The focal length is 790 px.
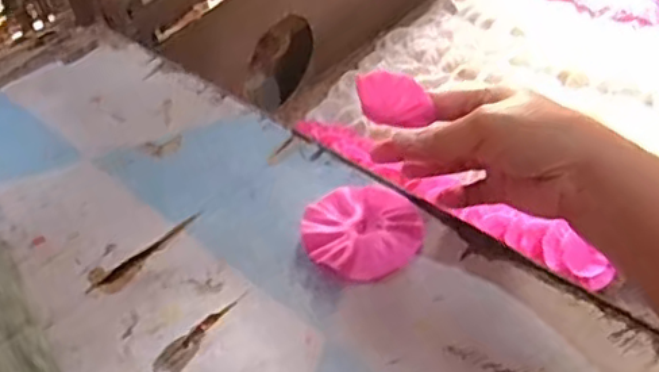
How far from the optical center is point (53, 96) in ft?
1.98

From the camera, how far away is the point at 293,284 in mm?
480

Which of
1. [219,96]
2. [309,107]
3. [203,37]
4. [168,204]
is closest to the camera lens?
[168,204]

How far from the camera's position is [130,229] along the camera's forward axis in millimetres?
513

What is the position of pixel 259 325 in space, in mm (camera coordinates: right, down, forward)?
(-41, 81, 460)

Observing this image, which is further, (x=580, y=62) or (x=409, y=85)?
(x=580, y=62)

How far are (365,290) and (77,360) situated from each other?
171mm

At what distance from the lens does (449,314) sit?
460 millimetres

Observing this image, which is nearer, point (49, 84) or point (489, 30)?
point (49, 84)

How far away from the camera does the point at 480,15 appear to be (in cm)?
101.1

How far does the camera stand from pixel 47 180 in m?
0.55

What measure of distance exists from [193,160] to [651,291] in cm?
30.4

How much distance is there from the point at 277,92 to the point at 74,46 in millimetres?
392

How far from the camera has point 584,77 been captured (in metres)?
0.94

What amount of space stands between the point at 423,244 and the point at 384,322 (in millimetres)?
62

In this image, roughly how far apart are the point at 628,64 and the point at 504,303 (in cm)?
57.2

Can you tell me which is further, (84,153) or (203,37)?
(203,37)

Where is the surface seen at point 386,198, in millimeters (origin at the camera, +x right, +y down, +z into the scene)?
(37, 8, 518)

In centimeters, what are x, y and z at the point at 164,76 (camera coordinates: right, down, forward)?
(-13.0, -8.6, 61.9)

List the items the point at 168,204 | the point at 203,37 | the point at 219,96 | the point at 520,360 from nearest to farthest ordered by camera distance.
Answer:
the point at 520,360 < the point at 168,204 < the point at 219,96 < the point at 203,37

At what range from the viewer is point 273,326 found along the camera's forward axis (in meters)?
0.46

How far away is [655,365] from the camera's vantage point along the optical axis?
17.08 inches

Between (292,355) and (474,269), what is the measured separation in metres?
0.12
